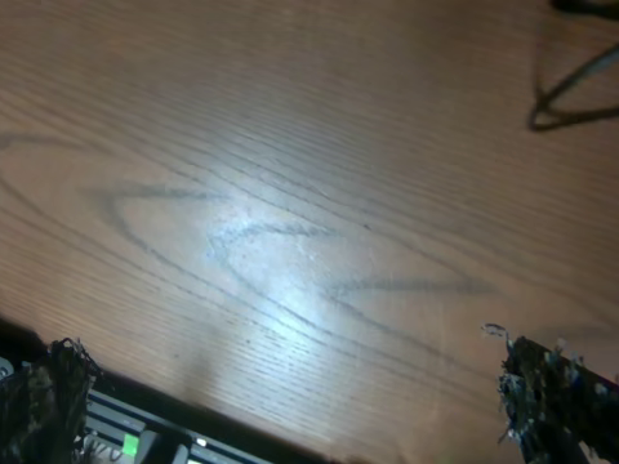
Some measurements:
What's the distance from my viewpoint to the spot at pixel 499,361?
31.1 centimeters
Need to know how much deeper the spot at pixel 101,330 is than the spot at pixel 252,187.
6.2 centimeters
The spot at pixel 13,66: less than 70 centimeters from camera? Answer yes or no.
Yes
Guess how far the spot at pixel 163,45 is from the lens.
27.3 centimeters
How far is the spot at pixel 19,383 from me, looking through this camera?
7.1 centimeters
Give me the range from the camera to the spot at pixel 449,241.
28.8 centimeters
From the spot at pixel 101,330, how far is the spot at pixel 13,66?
22.2 centimeters
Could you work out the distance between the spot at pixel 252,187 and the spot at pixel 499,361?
21.9 centimeters
